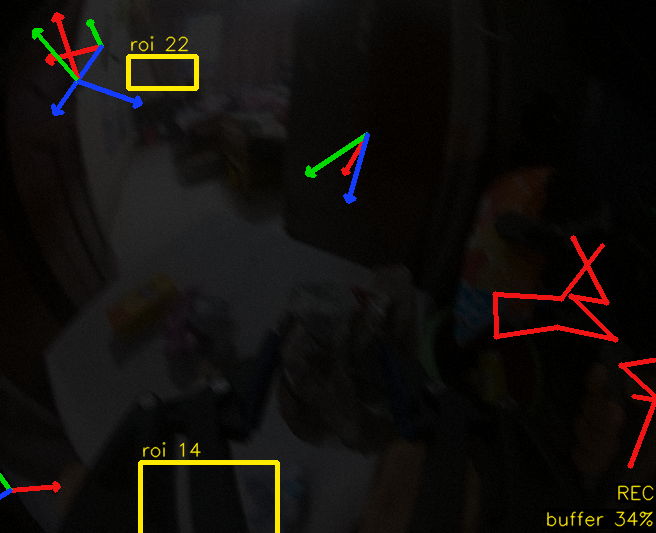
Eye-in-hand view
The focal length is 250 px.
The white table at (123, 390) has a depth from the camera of 23 centimetres.
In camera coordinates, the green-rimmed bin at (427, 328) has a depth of 35 centimetres.
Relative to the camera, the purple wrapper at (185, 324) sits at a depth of 30 centimetres.
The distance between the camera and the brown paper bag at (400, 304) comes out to 12 centimetres.
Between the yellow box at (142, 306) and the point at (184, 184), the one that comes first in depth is the yellow box at (142, 306).
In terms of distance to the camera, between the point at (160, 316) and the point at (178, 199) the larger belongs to the point at (178, 199).
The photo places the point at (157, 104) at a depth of 252 centimetres.
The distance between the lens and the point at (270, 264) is 44 centimetres.
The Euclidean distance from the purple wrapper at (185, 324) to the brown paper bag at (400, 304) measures 30 centimetres.
